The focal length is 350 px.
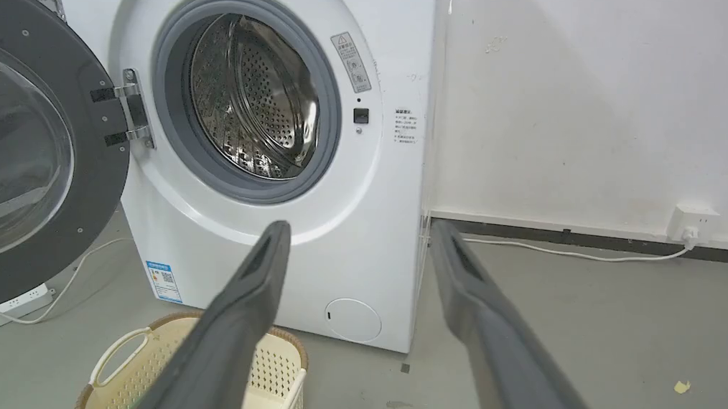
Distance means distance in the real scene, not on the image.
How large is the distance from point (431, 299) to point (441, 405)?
0.277 metres

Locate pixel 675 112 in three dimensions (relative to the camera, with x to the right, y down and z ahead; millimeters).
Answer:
(756, -224, 855)

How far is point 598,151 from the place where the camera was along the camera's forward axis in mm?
937

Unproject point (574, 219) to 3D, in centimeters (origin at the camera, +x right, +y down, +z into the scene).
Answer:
(60.8, 4.3, 103.0)

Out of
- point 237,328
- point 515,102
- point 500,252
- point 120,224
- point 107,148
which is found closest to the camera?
point 237,328

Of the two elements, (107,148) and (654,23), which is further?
(654,23)

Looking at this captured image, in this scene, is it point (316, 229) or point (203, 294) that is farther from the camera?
point (203, 294)

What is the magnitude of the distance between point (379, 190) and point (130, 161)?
0.492 metres

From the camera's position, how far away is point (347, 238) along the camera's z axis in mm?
594

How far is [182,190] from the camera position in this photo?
0.669 metres

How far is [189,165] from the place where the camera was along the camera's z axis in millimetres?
642

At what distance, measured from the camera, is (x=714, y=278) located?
0.915m

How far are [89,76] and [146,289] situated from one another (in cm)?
59.0

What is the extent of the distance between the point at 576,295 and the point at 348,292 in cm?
60.2

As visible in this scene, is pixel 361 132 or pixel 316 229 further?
pixel 316 229

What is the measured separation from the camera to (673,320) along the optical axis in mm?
789

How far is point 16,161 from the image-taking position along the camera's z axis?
0.454 meters

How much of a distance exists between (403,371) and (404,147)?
0.448 m

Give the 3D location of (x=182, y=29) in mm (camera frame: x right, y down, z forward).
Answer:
(-281, -272, 533)

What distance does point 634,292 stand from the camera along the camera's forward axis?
876mm

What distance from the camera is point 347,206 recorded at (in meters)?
0.582

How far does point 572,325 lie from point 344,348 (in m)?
0.510

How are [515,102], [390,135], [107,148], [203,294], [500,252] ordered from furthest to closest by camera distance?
[500,252], [515,102], [203,294], [107,148], [390,135]
